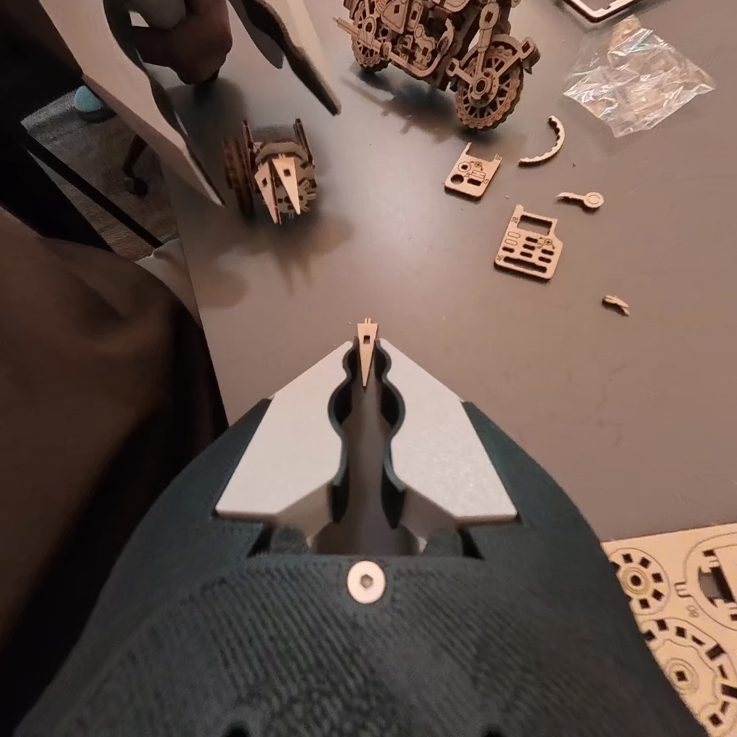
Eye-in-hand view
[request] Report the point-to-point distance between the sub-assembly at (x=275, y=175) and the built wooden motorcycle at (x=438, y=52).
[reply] 111 mm
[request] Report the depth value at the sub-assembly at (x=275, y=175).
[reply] 154 mm
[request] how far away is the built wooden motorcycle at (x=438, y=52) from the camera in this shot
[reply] 165 mm
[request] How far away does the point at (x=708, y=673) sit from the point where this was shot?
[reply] 107 mm
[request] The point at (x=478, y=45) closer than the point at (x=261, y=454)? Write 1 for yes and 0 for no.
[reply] 0
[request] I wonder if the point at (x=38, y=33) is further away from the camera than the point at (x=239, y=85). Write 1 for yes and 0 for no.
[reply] 0
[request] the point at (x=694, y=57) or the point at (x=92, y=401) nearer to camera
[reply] the point at (x=92, y=401)
